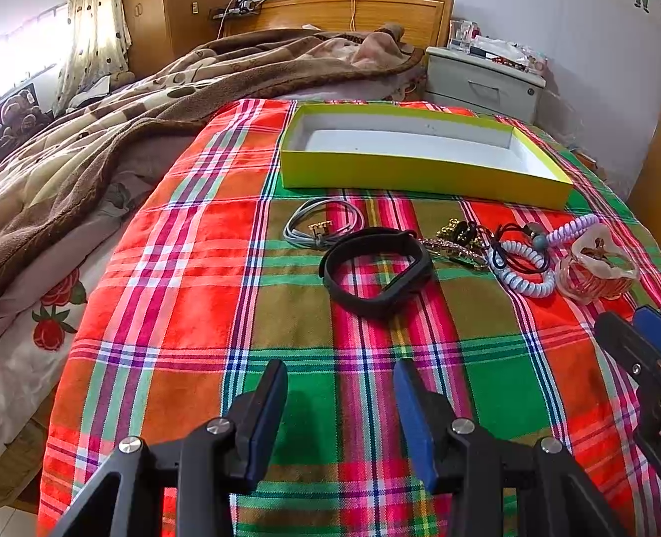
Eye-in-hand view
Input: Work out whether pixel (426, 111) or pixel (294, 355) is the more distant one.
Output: Pixel (426, 111)
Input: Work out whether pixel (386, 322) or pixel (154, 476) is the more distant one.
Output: Pixel (386, 322)
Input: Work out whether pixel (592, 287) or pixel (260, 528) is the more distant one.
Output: Pixel (592, 287)
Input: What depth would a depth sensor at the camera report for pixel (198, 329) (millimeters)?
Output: 153 mm
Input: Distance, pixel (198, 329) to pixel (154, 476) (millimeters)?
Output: 99 mm
